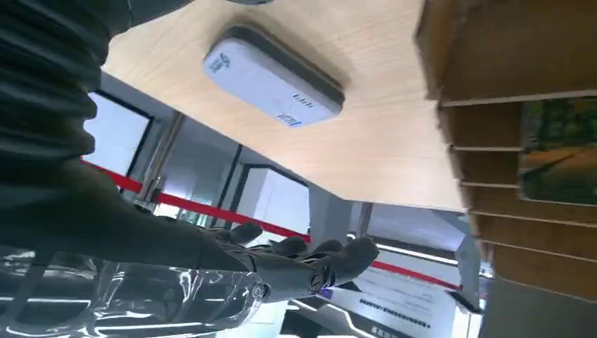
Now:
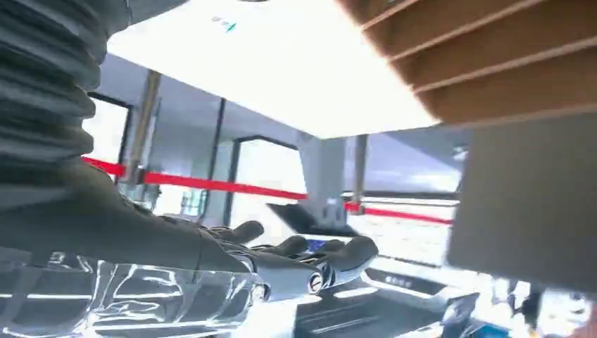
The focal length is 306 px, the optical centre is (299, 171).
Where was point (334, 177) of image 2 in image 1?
[340, 221]
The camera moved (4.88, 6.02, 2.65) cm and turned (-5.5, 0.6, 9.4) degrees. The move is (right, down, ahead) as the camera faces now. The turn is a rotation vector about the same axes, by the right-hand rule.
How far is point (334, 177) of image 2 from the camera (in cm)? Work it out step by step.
In image 1: (340, 221)
Lens distortion: small
With the camera's turn undone = (340, 221) rotated by (5.5, -0.6, -9.4) degrees = (342, 184)
Disparity in x = 342 - 334 = 8 px, too small to triangulate
Estimated depth ≈ 164.8 cm
